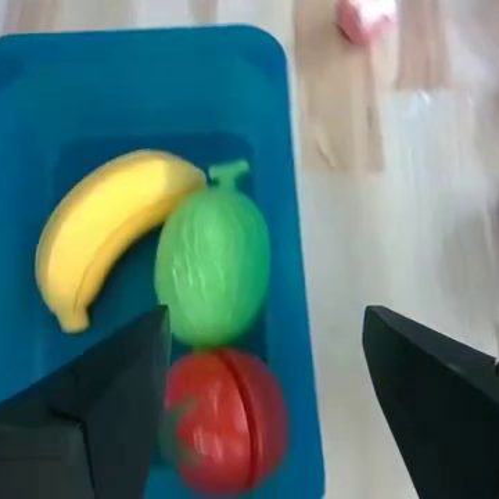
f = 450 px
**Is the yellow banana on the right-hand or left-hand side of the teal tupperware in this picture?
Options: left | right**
right

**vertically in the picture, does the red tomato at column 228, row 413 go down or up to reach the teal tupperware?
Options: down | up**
up

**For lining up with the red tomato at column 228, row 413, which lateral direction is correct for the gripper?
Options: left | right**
left

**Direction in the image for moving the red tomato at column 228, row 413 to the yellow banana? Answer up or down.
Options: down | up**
up

